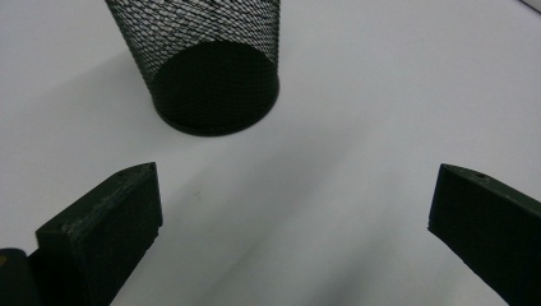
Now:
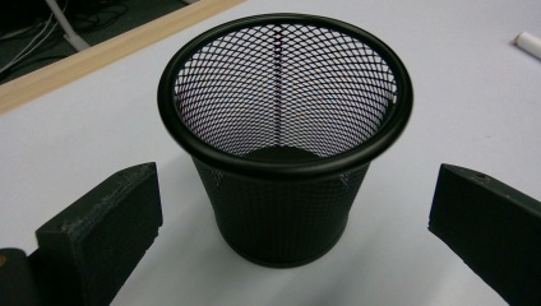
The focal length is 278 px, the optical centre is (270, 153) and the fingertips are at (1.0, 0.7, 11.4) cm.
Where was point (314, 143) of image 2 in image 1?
[252, 36]
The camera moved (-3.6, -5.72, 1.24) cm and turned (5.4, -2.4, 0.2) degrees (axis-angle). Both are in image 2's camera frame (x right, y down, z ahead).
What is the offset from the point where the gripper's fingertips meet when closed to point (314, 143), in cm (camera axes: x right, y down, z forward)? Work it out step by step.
Match in image 1: (252, 36)
Lens distortion: small
Corrected for the turn = (252, 36) rotated by (-5.4, 2.4, -0.2) degrees = (264, 66)
Shift in y = 66 - 143 = -77 px
Pixels from centre = 66 - 153 = -87 px
Depth = (focal length * move down - pixels from centre * move ahead) / shift = (278 * (-5.72) - (-87) * 1.24) / (-77) = (-1590.16 - (-107.88)) / (-77) = -1482.28 / (-77) = 19.3 cm
Right of the camera = (x - centre x) * depth / focal length = (314 - 270) * 19.3 / 278 = 3.1 cm
Down from the camera = (y - centre y) * depth / focal length = (143 - 153) * 19.3 / 278 = -0.7 cm
Offset = (right, down, depth) - fingertips = (3.1, -0.7, 19.3) - (1.0, 0.7, 11.4) = (2.1, -1.4, 7.9) cm
Is that point where the fingertips would close? no
